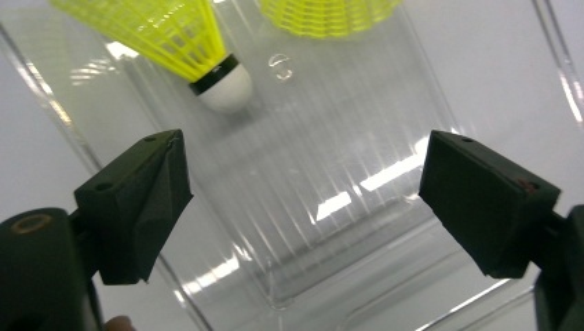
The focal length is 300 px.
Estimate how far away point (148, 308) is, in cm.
17.8
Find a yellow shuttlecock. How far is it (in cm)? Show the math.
Pixel: (317, 18)
Opposite edges: (270, 19), (382, 19)
Size in the image = 382 - 270 = 112 px
True size: about 5.7 cm
Distance = focal length * true size / size in the image = 300 * 5.7 / 112 = 15.3 cm
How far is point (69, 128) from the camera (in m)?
0.159
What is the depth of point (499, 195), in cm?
7.3
